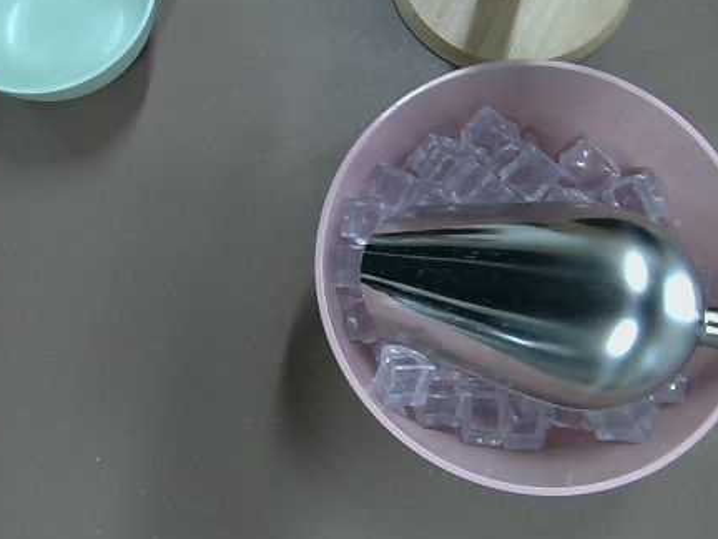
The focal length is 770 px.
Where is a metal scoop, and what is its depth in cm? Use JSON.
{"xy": [574, 306], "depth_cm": 32.9}
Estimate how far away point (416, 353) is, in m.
0.371
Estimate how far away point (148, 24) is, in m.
0.439
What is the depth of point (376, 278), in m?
0.357
